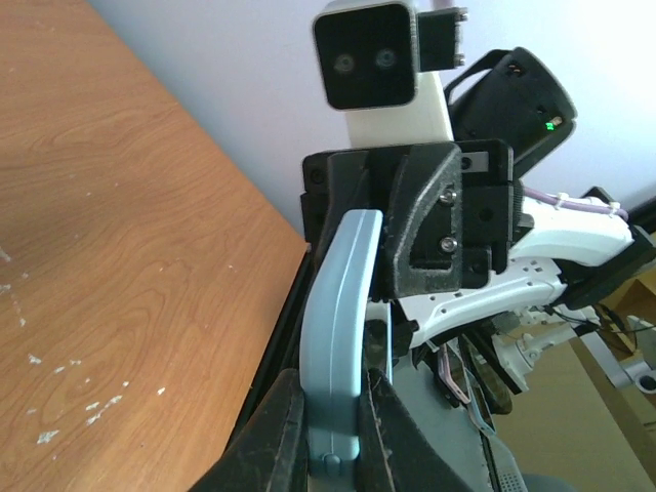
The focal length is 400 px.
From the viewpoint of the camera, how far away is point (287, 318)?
546mm

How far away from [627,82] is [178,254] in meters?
0.685

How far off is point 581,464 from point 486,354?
251.2 centimetres

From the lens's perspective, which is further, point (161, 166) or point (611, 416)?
point (611, 416)

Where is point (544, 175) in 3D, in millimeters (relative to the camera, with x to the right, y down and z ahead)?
(368, -119, 666)

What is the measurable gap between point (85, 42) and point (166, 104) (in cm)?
12.7

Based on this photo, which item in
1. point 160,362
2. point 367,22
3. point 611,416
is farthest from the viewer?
point 611,416

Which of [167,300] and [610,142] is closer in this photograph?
[167,300]

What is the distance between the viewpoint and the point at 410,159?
15.6 cm

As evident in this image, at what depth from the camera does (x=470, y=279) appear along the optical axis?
18.8cm

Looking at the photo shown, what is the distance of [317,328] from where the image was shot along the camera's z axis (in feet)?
0.260

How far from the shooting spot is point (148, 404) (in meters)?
0.325

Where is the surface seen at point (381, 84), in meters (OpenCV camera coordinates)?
(0.025, -0.071, 0.174)

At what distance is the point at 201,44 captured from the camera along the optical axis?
660 millimetres

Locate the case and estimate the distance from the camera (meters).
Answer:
[335,339], 0.077 meters

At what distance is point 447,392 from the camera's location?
2.639ft

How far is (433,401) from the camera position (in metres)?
0.764
